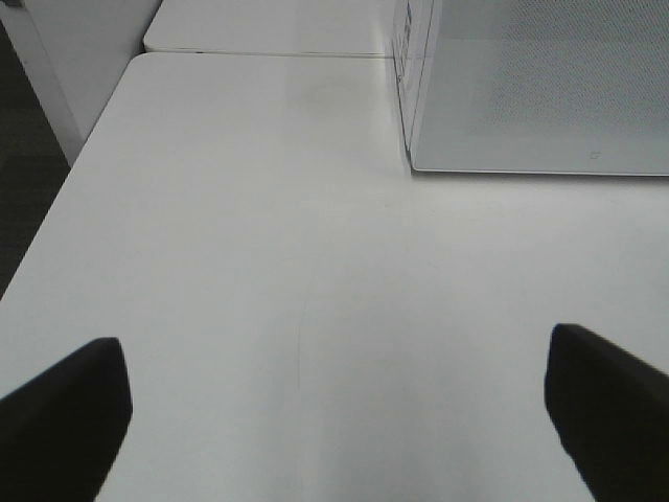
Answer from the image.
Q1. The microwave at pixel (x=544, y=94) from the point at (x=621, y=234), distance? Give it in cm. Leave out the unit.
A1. 15.2

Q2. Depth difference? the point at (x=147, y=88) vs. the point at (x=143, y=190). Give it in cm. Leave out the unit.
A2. 12.7

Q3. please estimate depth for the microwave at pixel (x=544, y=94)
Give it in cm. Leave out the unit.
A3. 46.5

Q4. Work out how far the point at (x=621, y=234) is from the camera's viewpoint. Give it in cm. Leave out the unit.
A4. 49.0

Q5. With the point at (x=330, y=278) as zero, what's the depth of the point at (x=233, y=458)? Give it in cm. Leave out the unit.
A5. -10.4

